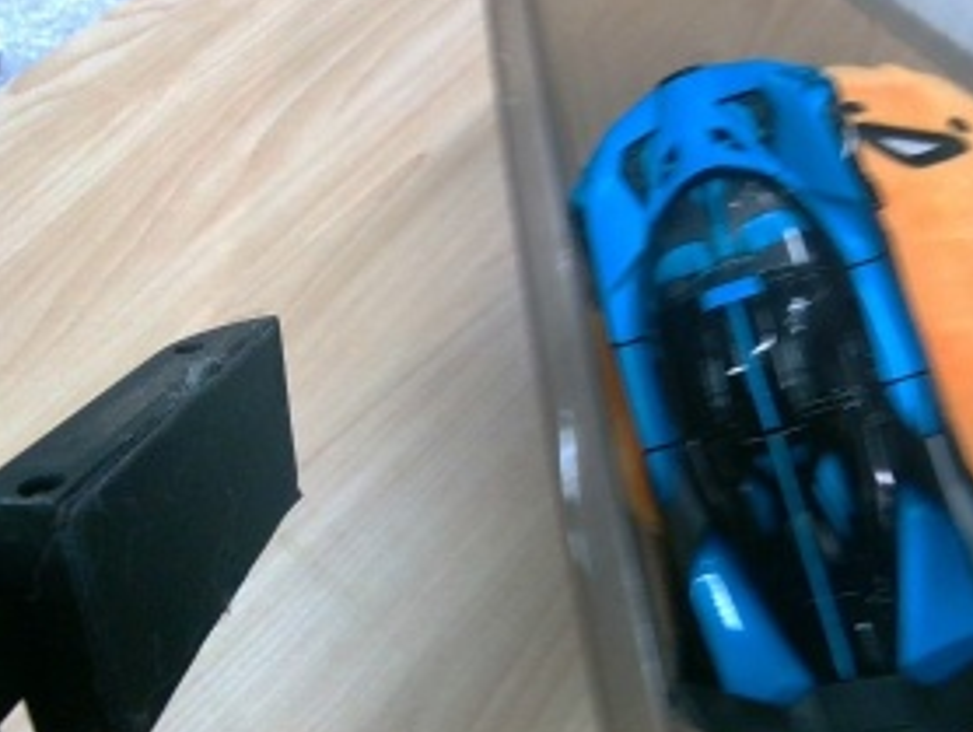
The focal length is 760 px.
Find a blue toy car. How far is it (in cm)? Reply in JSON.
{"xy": [855, 625], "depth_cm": 13.5}
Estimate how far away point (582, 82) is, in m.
0.331
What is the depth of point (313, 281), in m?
0.299
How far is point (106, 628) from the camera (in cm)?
6.2
